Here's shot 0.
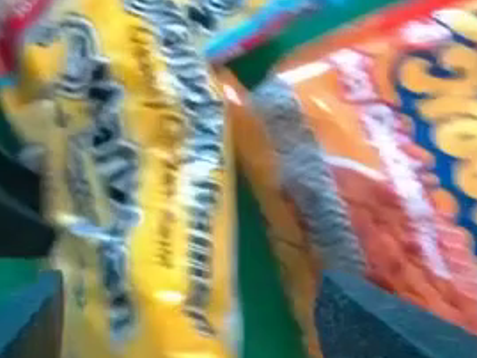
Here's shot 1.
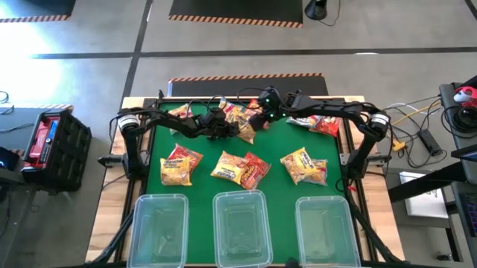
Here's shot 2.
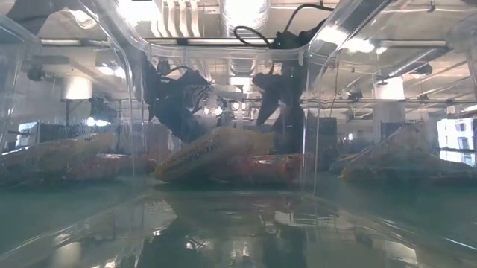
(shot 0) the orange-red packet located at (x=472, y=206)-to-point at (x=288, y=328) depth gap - 0.036m.
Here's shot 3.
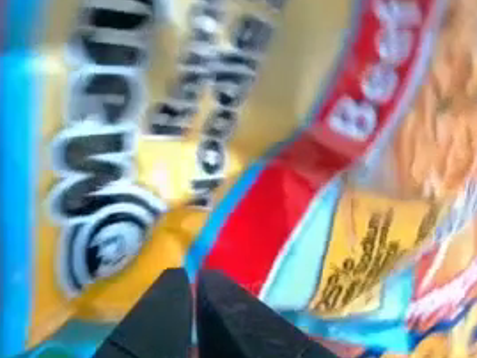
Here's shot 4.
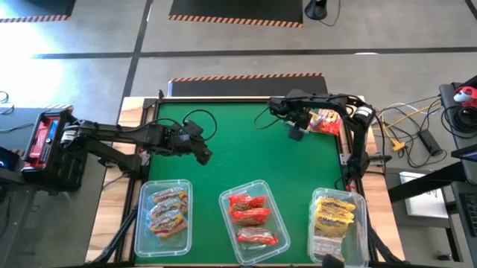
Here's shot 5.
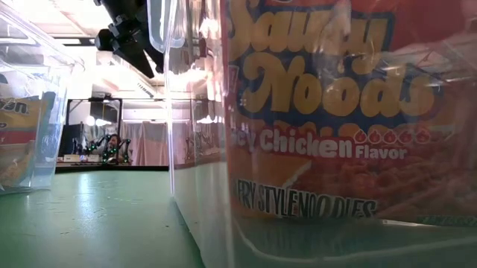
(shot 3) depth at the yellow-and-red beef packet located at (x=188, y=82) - 0.098m.
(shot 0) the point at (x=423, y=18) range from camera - 0.190m.
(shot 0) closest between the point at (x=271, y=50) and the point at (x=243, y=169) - The point at (x=243, y=169).
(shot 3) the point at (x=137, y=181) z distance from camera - 0.100m.
